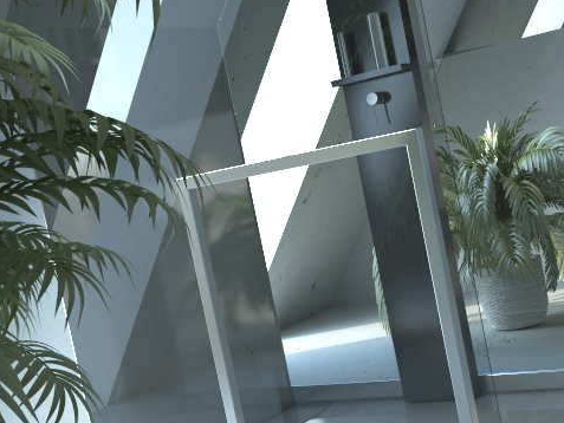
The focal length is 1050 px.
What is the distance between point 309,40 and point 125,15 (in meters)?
0.54

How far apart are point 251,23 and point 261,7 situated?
0.15 ft

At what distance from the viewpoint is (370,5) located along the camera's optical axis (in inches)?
89.6

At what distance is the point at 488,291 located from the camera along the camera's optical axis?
10.8ft

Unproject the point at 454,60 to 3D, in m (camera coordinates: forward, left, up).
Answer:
(3.26, -0.53, 0.46)

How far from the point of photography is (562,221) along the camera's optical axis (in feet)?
10.3

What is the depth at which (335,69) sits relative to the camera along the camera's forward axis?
234 cm

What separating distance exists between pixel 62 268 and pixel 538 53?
2189 millimetres

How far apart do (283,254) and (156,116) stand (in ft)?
1.60

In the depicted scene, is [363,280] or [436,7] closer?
[363,280]

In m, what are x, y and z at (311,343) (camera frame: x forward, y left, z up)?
(2.48, -0.07, -0.31)

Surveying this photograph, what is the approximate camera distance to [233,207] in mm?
2546

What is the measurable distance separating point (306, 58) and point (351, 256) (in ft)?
1.51

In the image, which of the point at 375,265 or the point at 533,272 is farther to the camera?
the point at 533,272

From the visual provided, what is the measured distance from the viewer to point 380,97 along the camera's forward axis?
2.29 metres

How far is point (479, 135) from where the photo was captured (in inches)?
128

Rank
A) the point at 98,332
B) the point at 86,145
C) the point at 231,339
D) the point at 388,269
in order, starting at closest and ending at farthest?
the point at 86,145, the point at 388,269, the point at 231,339, the point at 98,332

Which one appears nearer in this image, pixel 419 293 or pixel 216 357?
pixel 419 293

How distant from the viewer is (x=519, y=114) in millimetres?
3173

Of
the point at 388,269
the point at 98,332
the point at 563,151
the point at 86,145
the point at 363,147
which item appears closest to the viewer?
the point at 86,145

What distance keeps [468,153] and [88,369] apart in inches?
52.6

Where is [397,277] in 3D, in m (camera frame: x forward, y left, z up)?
(2.34, -0.26, -0.15)

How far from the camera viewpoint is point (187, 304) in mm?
2668
